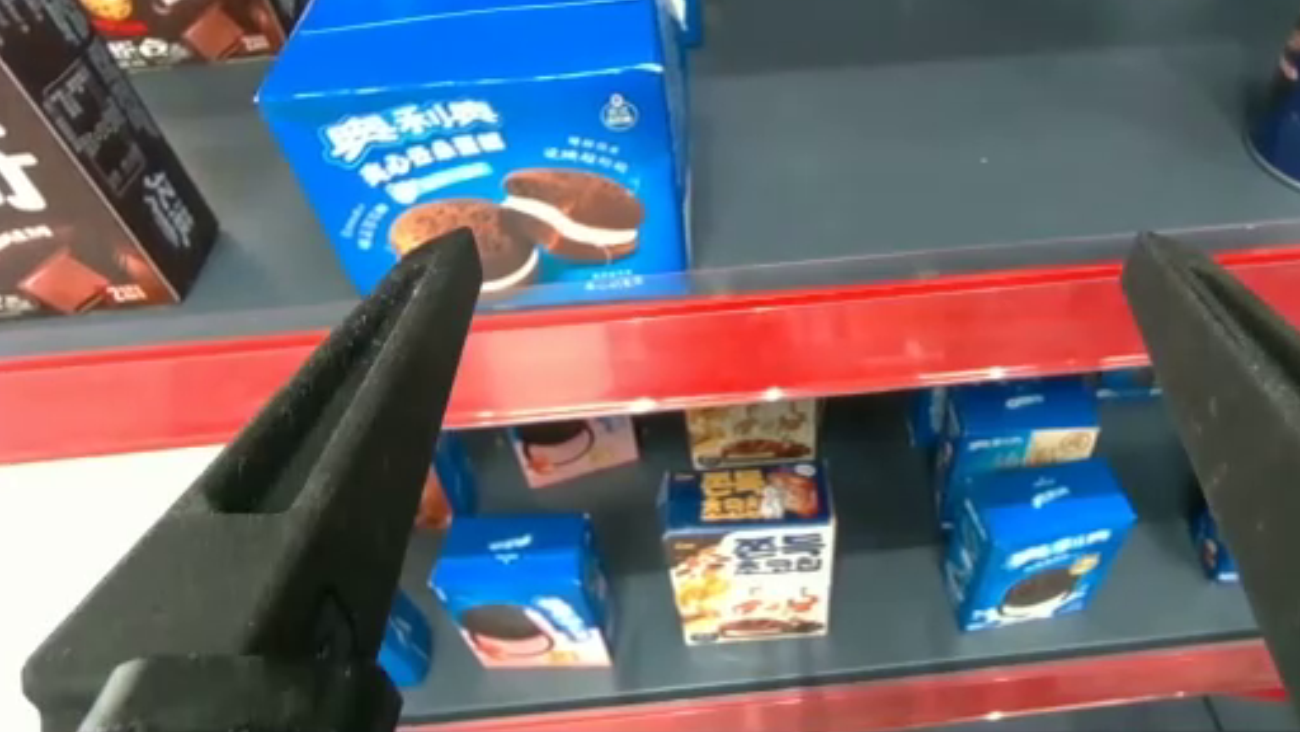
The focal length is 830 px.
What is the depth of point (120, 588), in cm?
6.9
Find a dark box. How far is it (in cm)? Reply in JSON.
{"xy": [67, 217], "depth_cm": 25.8}
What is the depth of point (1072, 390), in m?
0.59
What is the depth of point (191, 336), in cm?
28.3
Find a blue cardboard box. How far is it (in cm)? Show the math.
Location: (1044, 522)
Edge pixels: (944, 559), (1131, 523)
Size in pixels = √((1131 − 944)² + (559 − 523)²) = 190 px
Actual size ≈ 13.4 cm
Distance = focal length × actual size ÷ size in pixels = 830 × 13.4 ÷ 190 = 58.5 cm
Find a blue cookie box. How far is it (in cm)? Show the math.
Location: (394, 113)
Edge pixels: (276, 136), (682, 127)
Size in pixels = √((682 − 276)² + (136 − 127)²) = 406 px
Actual size ≈ 11.3 cm
Distance = focal length × actual size ÷ size in pixels = 830 × 11.3 ÷ 406 = 23.1 cm
